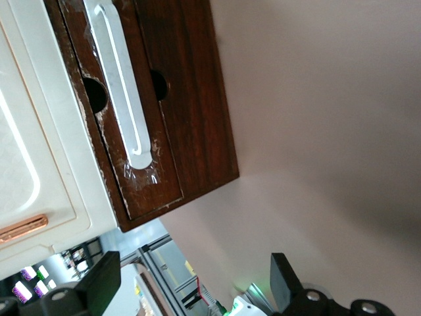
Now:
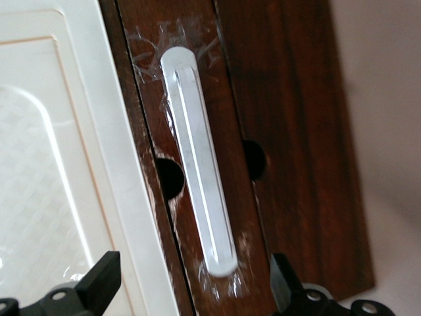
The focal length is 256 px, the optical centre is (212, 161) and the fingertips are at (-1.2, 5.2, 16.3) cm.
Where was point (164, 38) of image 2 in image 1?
out of view
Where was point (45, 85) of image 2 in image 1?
out of view
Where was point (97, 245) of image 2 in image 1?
[35, 148]
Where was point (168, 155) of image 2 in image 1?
[93, 76]
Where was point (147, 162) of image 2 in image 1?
[76, 80]
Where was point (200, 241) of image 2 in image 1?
[123, 144]
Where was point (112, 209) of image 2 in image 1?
[47, 117]
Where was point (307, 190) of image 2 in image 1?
[195, 109]
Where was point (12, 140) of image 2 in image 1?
out of view
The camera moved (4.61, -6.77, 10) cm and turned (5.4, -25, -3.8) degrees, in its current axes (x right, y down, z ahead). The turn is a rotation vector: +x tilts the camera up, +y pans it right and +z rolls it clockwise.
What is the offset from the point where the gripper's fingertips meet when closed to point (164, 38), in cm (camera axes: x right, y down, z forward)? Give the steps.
Same point in image 1: out of view, so can't triangulate
Depth by eye ≈ 21.5 cm
Right of the camera = (x - centre x) · depth / focal length = (164 - 212) · 21.5 / 256 = -4.0 cm
Down from the camera = (y - centre y) · depth / focal length = (38 - 161) · 21.5 / 256 = -10.3 cm
Offset = (right, down, depth) - fingertips = (-4.0, -10.3, 21.5) - (-1.2, 5.2, 16.3) = (-2.8, -15.5, 5.2) cm
Between the fingers? no
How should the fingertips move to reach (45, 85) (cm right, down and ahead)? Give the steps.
Same point in image 1: out of view, so can't triangulate
Depth by eye ≈ 20.2 cm
Right of the camera ≈ -13.3 cm
Down from the camera ≈ -6.1 cm
Offset = (right, down, depth) - fingertips = (-13.3, -6.1, 20.2) - (-1.2, 5.2, 16.3) = (-12.1, -11.3, 3.9) cm
Between the fingers? no
